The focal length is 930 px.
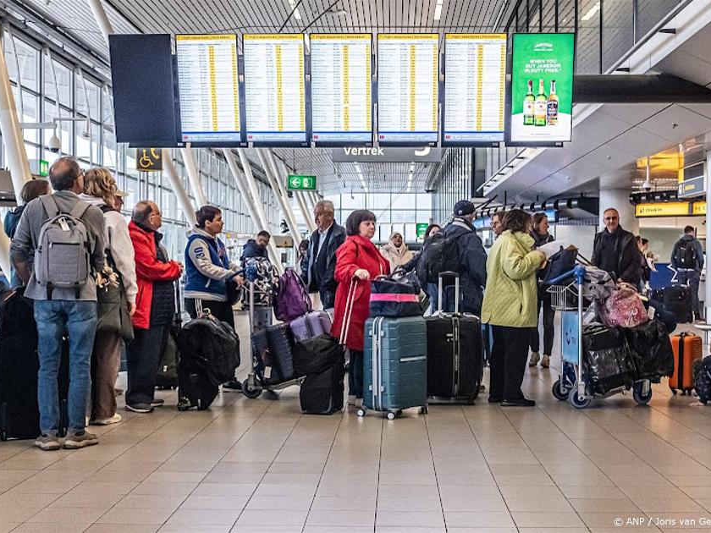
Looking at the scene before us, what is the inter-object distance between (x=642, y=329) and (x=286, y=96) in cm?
399

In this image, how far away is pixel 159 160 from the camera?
15215mm

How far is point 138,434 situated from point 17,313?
1167 millimetres

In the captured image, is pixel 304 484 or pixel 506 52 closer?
pixel 304 484

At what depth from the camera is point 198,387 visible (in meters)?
7.43

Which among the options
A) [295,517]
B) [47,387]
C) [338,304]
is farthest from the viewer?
[338,304]

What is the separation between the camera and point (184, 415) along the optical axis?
717 centimetres

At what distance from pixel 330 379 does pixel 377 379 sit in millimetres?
390

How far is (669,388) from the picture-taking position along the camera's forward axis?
339 inches

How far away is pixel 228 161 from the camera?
2978 centimetres

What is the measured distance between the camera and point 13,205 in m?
12.3

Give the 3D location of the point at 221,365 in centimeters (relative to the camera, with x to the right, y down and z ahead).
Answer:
(-107, 79, 741)

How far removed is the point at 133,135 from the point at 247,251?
4.14 metres

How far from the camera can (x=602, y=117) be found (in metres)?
13.7

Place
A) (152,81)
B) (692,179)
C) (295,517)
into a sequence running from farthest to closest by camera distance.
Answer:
(692,179), (152,81), (295,517)

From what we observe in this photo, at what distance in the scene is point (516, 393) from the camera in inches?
297

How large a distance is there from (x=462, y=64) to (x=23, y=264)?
4897mm

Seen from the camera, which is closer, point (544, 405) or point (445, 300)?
point (544, 405)

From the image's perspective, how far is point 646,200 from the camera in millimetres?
24959

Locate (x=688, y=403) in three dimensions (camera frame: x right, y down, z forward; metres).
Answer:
(2.75, 1.13, 7.72)

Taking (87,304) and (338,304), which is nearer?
(87,304)

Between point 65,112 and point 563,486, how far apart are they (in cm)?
1900

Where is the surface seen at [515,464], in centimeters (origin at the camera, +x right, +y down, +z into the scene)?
(92, 114, 536)
